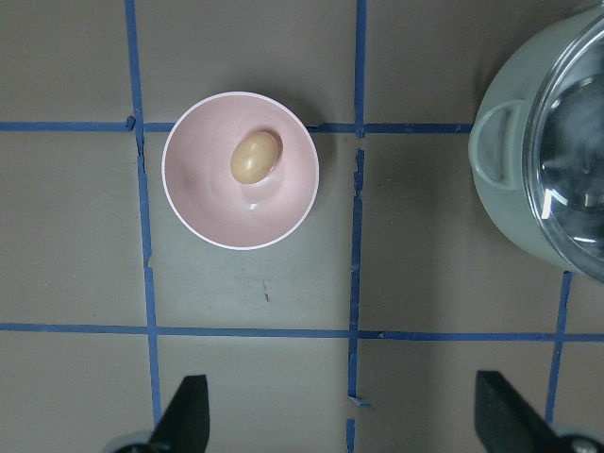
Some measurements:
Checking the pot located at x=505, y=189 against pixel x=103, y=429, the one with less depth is the pot located at x=505, y=189.
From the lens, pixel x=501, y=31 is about 0.445 m away.
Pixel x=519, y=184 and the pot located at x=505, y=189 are 0.014 m apart.
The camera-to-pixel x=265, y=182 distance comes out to 0.474 m.
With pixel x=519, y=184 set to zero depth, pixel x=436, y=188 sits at 0.122 m.
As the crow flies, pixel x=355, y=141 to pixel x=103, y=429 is 0.473 m.
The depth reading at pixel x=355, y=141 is 0.471 m.
